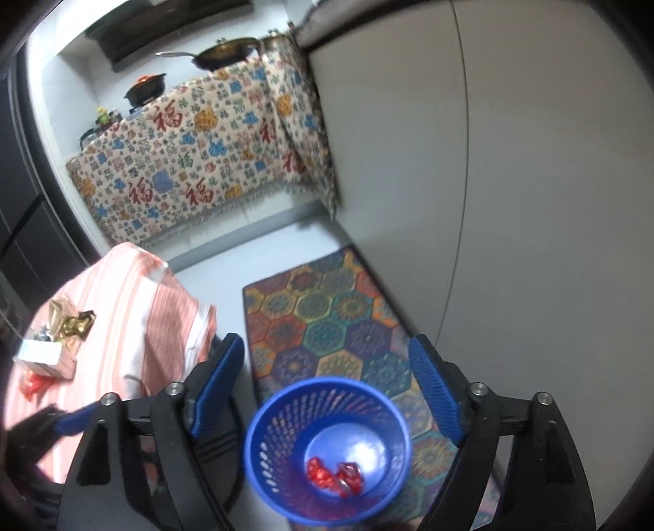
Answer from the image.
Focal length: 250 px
Q: depth of the patterned rug at x=327, y=323
(in meters)
A: 0.769
Q: Could you tell me how far apart the patterned rug at x=327, y=323 and the spot at pixel x=516, y=181 really are, in meters?
A: 0.663
Q: Tell me if the blue basket at x=262, y=458 is farther away than the spot at pixel x=521, y=316. Yes or no?
A: Yes.
Q: Given the spot at pixel x=164, y=81 and the spot at pixel x=170, y=376, return the one closer to the camera.
A: spot at pixel x=170, y=376
Q: Estimate the depth separation of the spot at pixel x=258, y=254 relative to the spot at pixel x=285, y=328. (in meters)
A: 0.340
Q: Estimate how far the blue basket at x=262, y=458 lies from the spot at pixel x=389, y=364 in the physical scene. (in meters)
A: 0.414
